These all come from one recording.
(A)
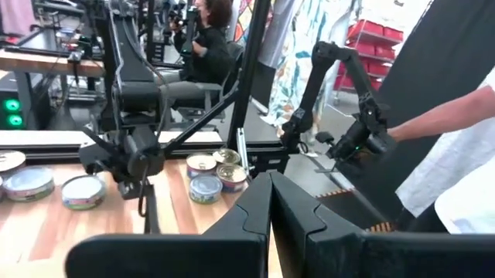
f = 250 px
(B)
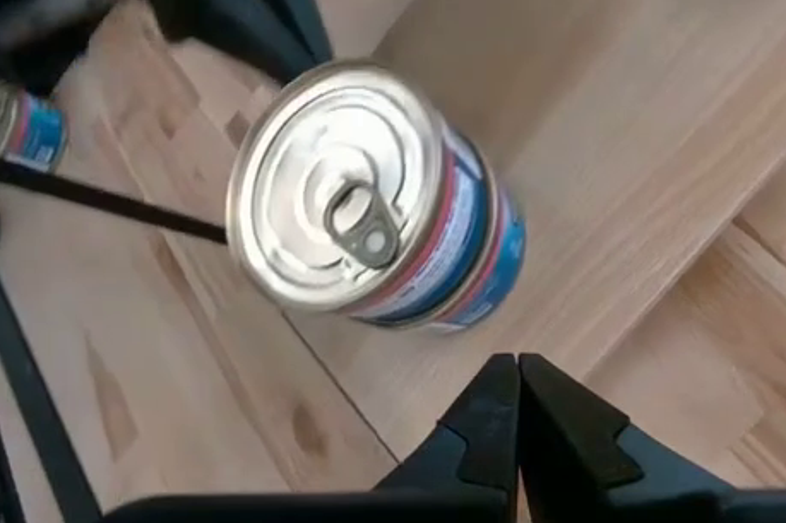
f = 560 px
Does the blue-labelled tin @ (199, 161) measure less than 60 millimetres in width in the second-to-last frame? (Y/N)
N.

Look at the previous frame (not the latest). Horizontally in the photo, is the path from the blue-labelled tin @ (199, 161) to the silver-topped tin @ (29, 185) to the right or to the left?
left

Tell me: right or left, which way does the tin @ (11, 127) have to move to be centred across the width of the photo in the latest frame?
right

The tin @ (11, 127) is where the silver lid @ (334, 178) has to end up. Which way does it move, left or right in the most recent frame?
left

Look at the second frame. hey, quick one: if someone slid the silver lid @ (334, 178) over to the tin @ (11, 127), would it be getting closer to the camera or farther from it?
farther

